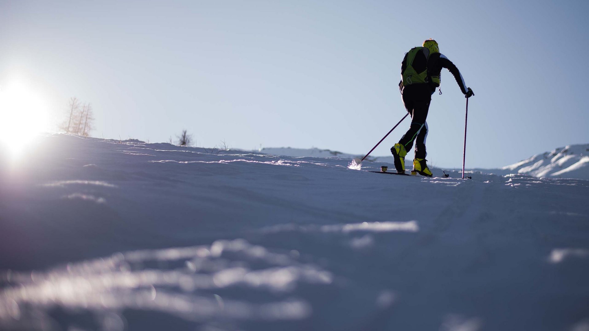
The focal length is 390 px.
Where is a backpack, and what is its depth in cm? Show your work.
Location: (417, 67)
Edge pixels: (411, 48), (421, 83)
Apparent size = √((421 - 411)² + (83 - 48)²) = 36 px
Real size ≈ 46.1 cm
Depth = focal length × real size / apparent size = 390 × 46.1 / 36 = 499.4 cm
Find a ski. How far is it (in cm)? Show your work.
Location: (391, 173)
Edge pixels: (364, 170), (416, 175)
Apparent size = √((416 - 364)² + (175 - 170)²) = 52 px
Real size ≈ 61.3 cm
Depth = focal length × real size / apparent size = 390 × 61.3 / 52 = 459.8 cm
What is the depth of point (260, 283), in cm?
175.2
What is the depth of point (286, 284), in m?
1.751
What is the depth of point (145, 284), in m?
1.704
